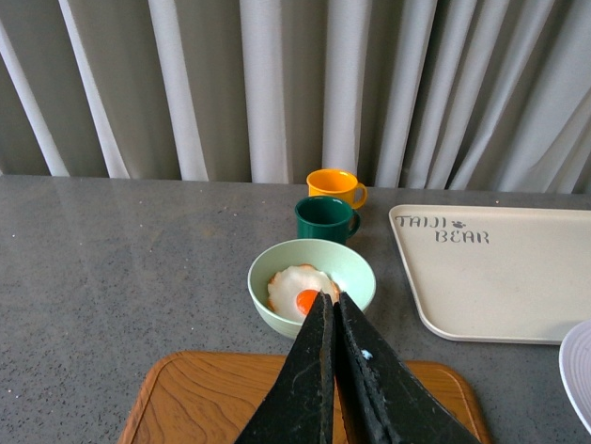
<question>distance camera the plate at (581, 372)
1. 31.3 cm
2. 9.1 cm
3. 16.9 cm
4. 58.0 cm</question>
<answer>1</answer>
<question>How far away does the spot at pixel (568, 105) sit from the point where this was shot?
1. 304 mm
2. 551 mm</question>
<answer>2</answer>
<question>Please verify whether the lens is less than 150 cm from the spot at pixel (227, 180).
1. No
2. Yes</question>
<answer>2</answer>
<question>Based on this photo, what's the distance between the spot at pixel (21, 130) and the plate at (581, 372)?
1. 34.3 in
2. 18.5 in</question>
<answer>1</answer>
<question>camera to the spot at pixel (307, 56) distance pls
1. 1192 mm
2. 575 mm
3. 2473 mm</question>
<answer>2</answer>
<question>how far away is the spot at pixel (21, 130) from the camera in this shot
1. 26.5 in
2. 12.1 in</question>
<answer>1</answer>
